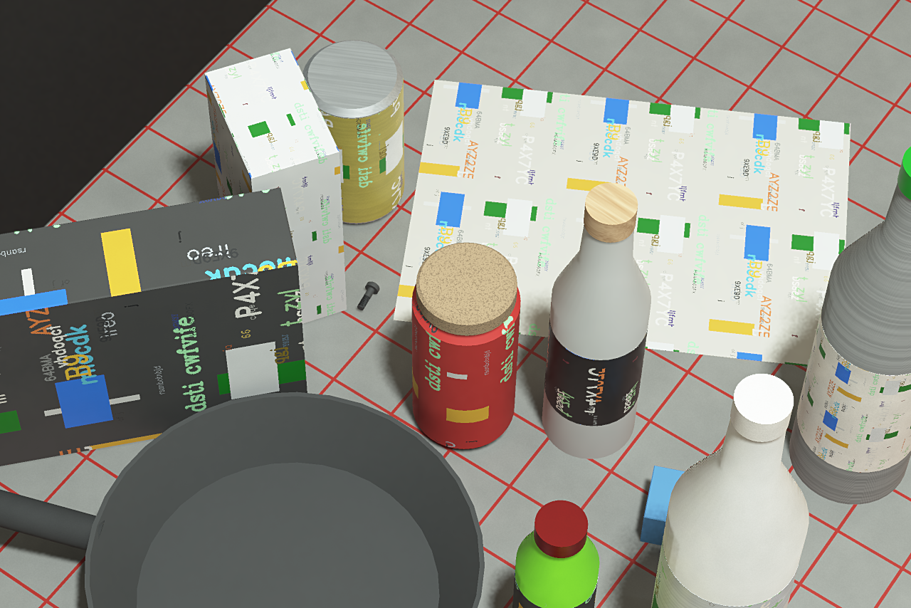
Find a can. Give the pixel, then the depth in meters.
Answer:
[362,123], 1.534 meters

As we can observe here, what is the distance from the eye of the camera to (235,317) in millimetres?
1436

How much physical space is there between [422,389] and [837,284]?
10.86 inches

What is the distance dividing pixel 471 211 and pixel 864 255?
0.365 m

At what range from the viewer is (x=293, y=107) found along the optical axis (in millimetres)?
1464

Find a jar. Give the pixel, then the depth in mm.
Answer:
[465,345], 1421 mm

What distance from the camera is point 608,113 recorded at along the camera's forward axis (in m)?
1.685

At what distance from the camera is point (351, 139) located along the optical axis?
154.7 cm

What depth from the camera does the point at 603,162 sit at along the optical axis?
165.9 cm

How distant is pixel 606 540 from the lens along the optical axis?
1488 mm

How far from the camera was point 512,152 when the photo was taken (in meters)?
1.664

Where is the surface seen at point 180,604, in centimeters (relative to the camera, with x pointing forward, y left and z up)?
(145.5, 16.8, -18.4)

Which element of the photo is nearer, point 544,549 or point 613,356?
point 544,549

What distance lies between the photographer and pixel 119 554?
4.767 ft

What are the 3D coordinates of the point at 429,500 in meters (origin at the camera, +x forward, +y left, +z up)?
(1.479, 0.016, -0.122)

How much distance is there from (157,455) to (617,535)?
0.956ft

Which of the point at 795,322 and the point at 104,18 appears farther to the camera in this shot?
the point at 104,18

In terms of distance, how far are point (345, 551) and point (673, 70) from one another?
0.455 meters

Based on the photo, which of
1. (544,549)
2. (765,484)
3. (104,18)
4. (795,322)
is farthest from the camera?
(104,18)
